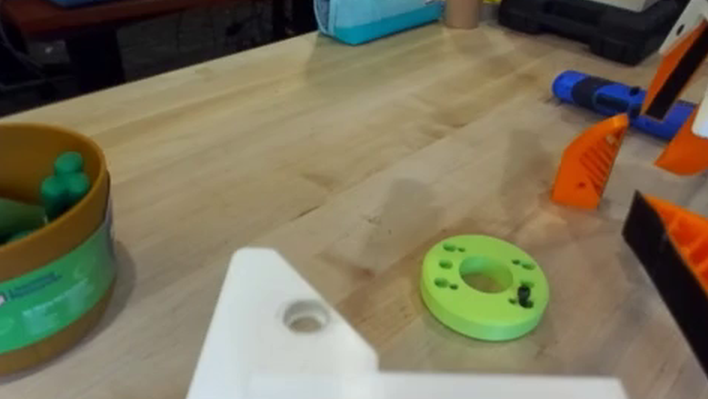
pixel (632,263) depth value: 423 mm.
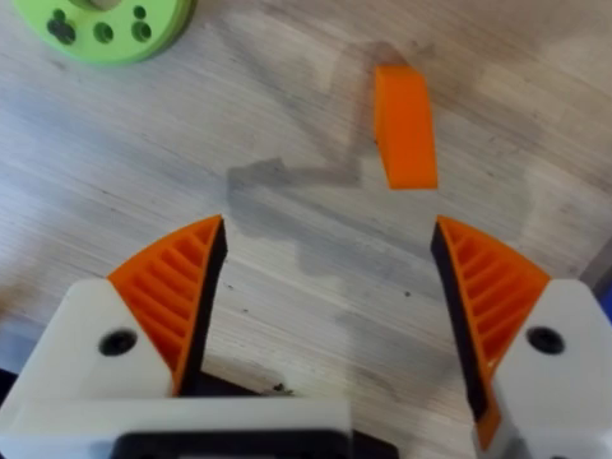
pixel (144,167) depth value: 292 mm.
